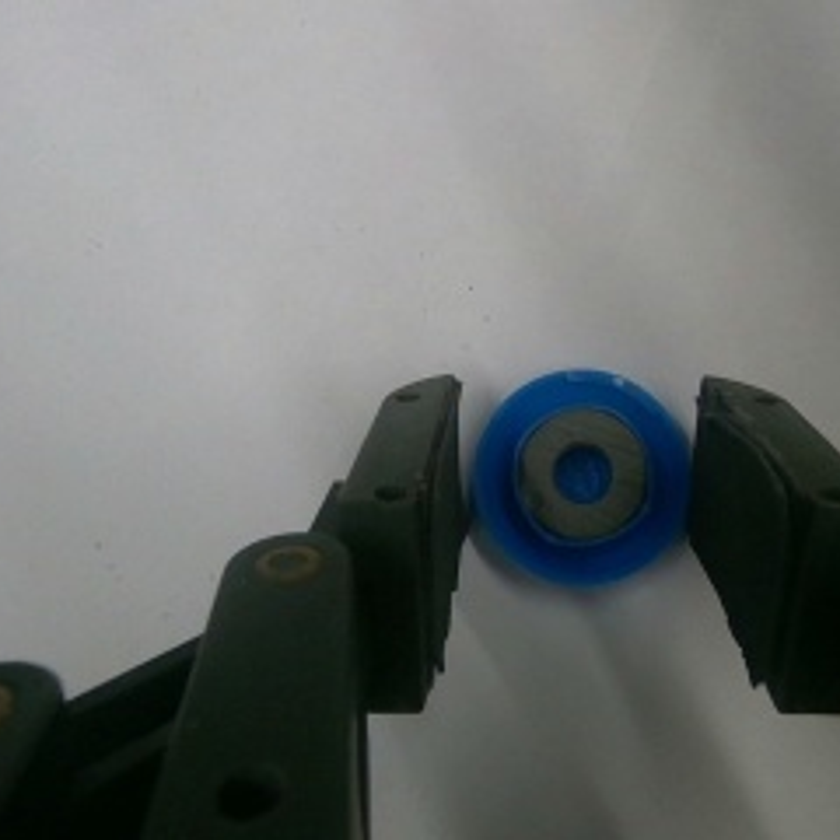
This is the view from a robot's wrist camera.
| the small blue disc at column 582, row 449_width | 26 millimetres |
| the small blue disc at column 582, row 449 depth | 93 millimetres |
